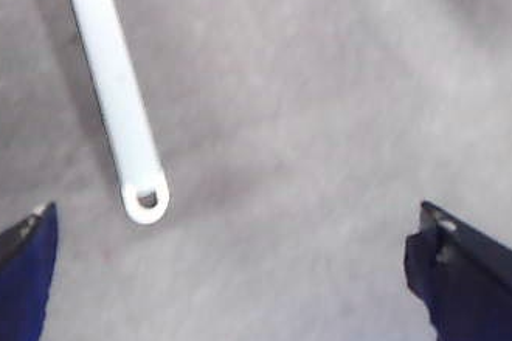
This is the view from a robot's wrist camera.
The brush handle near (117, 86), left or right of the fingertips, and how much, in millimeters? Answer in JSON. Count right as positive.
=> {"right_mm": -57}
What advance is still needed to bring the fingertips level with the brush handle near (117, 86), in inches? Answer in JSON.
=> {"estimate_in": 7.8}
